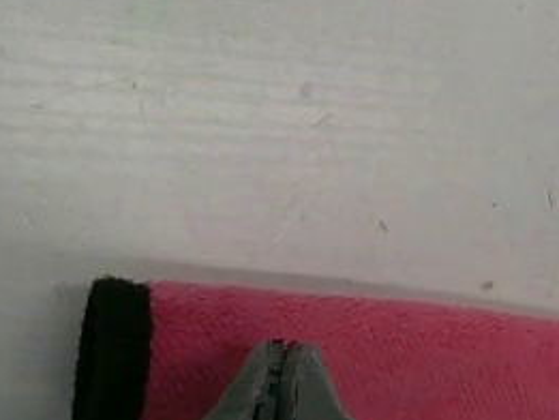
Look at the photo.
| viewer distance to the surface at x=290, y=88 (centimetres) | 18 |
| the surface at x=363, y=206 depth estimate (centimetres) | 19 |
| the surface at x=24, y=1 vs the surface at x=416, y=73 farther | surface at x=416, y=73 |
